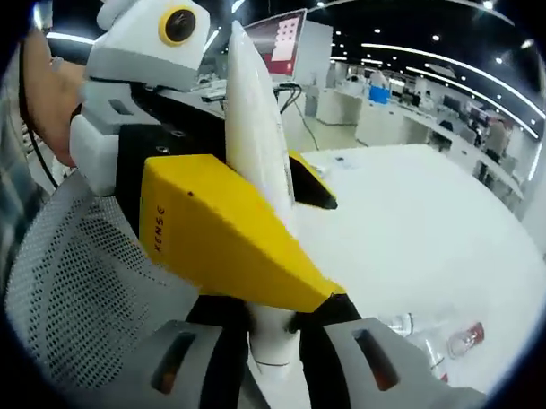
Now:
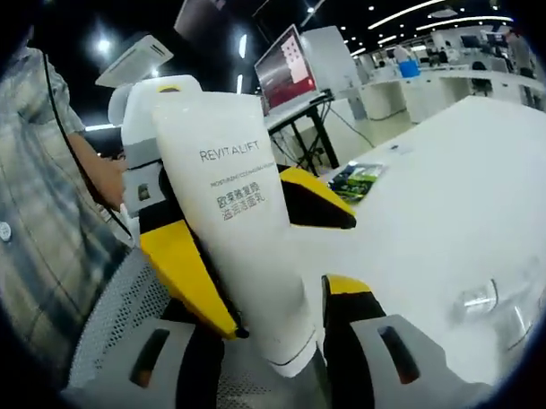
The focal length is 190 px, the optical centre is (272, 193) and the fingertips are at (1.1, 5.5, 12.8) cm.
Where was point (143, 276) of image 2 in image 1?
[59, 235]
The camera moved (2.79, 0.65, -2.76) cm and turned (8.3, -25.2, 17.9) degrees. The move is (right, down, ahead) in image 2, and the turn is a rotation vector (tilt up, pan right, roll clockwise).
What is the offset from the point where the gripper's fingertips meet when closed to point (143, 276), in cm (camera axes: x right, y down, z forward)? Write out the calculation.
Same point in image 1: (59, 235)
Lens distortion: too large to triangulate
Depth ≈ 13.5 cm
Right of the camera ≈ -12.0 cm
Down from the camera ≈ 7.7 cm
From the fingertips = (right, down, depth) − fingertips = (-12.0, 7.7, 13.5) − (1.1, 5.5, 12.8) = (-13.1, 2.2, 0.7) cm
If I closed now, would that point be between the fingertips? no
